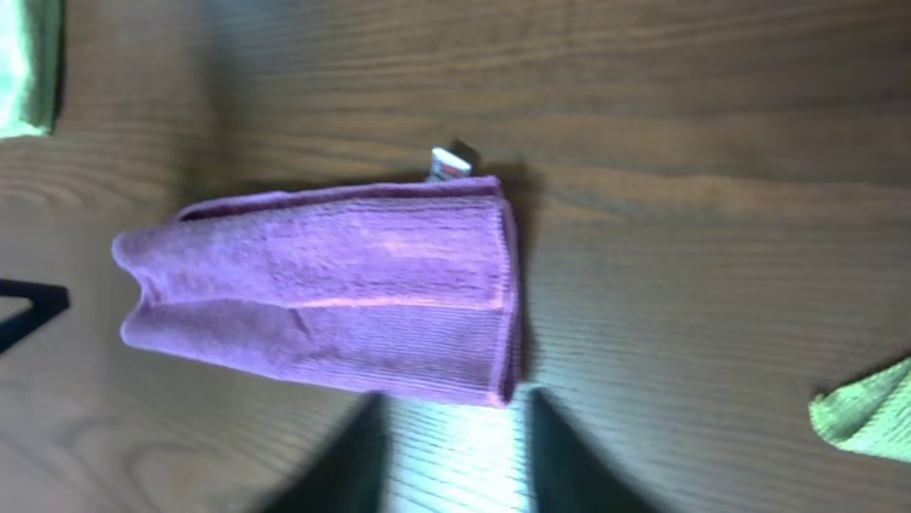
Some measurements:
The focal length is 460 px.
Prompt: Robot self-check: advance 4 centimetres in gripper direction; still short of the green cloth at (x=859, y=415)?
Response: Yes

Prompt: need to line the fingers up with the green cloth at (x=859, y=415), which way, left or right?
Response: Right

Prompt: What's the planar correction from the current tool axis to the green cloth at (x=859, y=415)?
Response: Right: 15.3 centimetres, down: 5.5 centimetres

